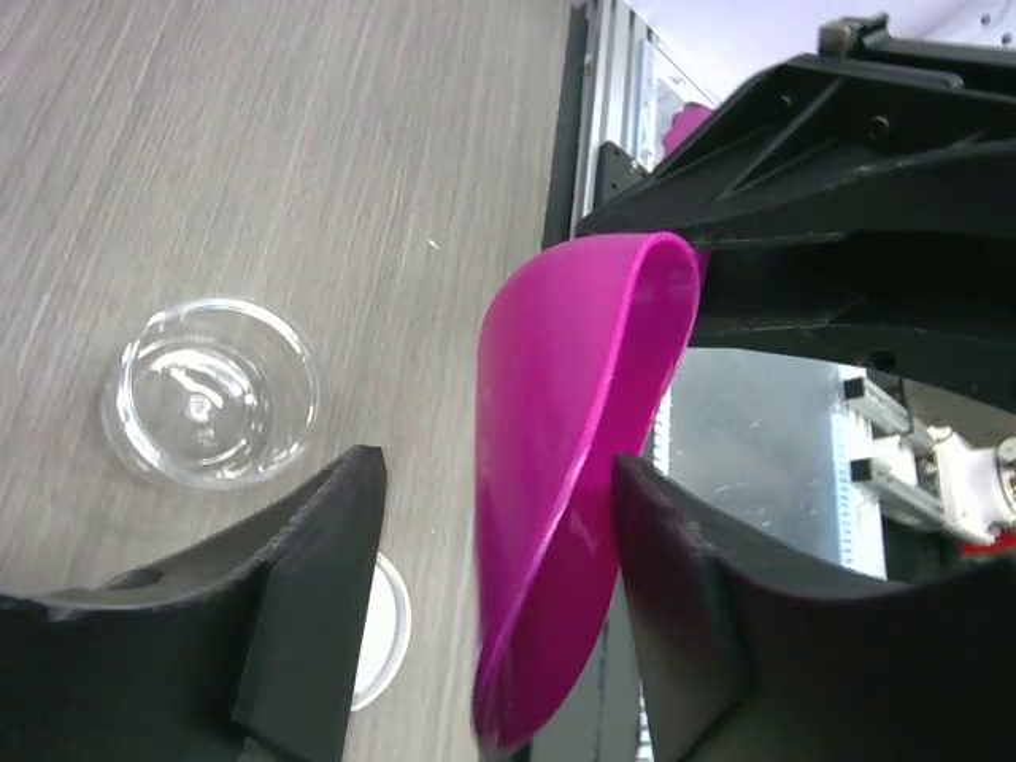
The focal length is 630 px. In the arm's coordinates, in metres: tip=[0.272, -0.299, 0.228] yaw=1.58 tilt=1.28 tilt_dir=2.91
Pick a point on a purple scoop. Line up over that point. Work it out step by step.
Purple scoop: at (588, 329)
Where the gripper would land: (235, 527)
Offset right in the picture ≈ -0.004 m
Offset up in the picture ≈ 0.021 m
Picture right, in the arm's axes = (cos(yaw), sin(yaw)) = (cos(1.58), sin(1.58)) = (-0.009, 1.000)
Picture up, in the arm's axes = (-sin(yaw), cos(yaw)) = (-1.000, -0.009)
Move = offset right * picture right + offset up * picture up = -0.004 * (-0.009, 1.000) + 0.021 * (-1.000, -0.009) = (-0.021, -0.004) m
Goal = tip + move = (0.272, -0.299) + (-0.021, -0.004) = (0.251, -0.303) m
Distance to move = sqrt((-0.021)^2 + (-0.004)^2) = 0.021 m
Lined up before moving (within 0.02 m)? 0.021 >= 0.02, so no
